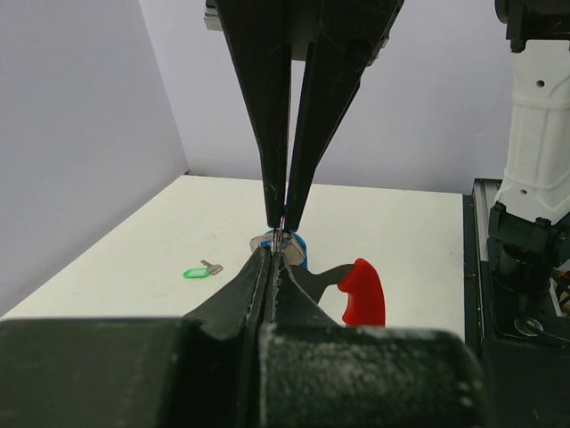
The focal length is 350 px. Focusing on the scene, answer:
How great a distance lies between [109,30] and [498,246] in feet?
2.794

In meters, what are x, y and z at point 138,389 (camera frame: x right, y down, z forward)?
(-0.012, 0.015, 0.030)

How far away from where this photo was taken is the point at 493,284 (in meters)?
0.489

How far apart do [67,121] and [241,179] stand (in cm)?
39.5

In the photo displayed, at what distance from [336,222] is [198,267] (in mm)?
273

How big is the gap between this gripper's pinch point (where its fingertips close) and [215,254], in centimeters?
51.7

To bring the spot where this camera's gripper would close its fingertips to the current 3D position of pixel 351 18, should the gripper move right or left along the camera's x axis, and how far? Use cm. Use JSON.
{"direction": "right", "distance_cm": 2.3}

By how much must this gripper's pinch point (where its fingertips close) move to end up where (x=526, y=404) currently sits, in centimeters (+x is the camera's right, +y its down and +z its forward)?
(26.0, 17.8, 21.3)

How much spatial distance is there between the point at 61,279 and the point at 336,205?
54.9 cm

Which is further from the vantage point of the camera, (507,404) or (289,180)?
(507,404)

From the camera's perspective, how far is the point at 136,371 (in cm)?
3.1

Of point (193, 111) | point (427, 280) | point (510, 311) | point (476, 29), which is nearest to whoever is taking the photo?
point (510, 311)

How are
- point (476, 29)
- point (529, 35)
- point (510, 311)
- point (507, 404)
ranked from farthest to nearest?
point (476, 29)
point (510, 311)
point (507, 404)
point (529, 35)

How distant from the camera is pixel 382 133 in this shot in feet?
2.465

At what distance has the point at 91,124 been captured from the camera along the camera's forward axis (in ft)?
2.360

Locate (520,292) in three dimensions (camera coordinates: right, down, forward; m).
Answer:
(0.321, 0.100, 0.468)

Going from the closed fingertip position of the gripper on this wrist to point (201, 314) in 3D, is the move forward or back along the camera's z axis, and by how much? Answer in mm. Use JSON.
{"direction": "back", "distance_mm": 69}

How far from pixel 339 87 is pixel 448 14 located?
63.3 centimetres

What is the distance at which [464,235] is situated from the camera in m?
0.600

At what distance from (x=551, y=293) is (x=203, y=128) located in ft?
2.645

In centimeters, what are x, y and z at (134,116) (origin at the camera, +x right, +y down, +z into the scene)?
(-34.8, -23.8, 81.7)

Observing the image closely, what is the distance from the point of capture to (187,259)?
0.651 meters

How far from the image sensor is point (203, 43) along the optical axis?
790mm

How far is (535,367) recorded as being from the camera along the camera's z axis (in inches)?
15.43

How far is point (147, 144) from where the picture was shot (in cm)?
86.5

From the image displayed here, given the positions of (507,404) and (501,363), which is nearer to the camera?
(507,404)

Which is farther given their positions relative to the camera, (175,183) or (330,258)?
(175,183)
